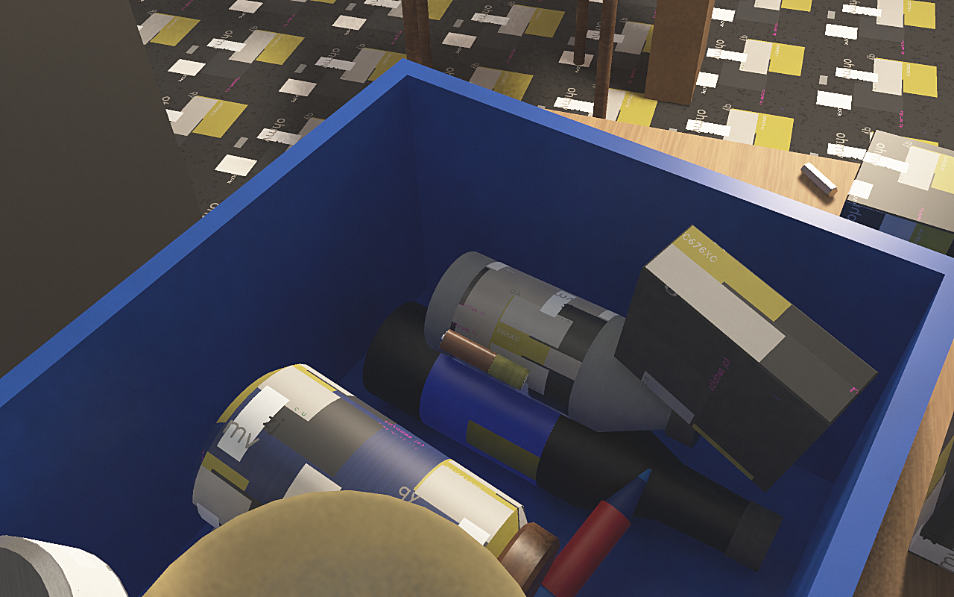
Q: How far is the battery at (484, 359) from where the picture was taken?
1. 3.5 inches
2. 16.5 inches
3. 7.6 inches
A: 2.
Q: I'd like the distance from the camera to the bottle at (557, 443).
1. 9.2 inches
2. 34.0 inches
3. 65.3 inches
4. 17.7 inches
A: 4.
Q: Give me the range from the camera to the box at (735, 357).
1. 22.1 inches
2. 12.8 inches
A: 2.
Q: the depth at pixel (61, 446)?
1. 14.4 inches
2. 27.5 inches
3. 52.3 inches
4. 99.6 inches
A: 1.
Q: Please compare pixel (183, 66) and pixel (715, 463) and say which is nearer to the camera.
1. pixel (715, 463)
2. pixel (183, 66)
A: 1.
